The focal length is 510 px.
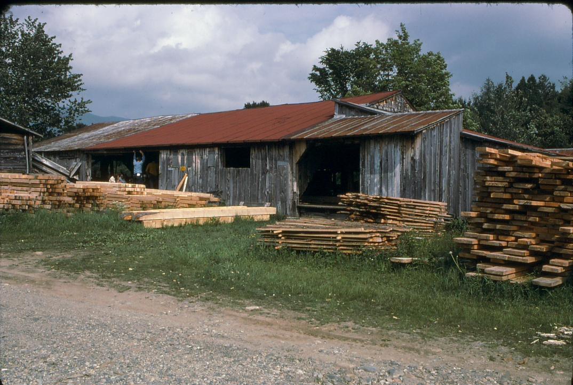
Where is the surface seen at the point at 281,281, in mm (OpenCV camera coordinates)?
(-75, 1467, 8430)

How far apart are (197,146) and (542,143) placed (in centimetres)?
2640

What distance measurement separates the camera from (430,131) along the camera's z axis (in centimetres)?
1591

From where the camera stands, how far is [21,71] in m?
39.4

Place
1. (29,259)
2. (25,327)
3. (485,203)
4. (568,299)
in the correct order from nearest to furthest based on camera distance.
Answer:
(25,327) < (568,299) < (485,203) < (29,259)

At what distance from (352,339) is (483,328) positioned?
176 centimetres

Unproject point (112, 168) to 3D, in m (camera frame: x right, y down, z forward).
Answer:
(-11.32, -1.55, 33.28)

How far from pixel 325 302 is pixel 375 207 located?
5.74 m

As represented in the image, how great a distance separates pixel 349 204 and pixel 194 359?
29.0ft

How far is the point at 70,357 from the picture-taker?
15.7 ft

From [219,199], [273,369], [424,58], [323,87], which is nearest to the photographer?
[273,369]

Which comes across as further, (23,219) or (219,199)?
(219,199)

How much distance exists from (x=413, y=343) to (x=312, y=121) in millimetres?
16158

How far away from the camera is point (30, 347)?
505 cm

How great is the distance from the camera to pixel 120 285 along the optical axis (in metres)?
8.41

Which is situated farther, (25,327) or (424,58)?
(424,58)

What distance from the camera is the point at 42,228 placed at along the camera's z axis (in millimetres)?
13484

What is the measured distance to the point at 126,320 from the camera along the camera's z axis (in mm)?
6199

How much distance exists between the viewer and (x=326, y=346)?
5438 mm

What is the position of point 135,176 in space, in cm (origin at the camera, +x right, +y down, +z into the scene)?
(-766, -83, 2595)

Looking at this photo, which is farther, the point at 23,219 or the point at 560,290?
the point at 23,219

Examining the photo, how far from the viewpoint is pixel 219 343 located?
543 centimetres

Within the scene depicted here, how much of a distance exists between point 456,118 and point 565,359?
40.8 feet
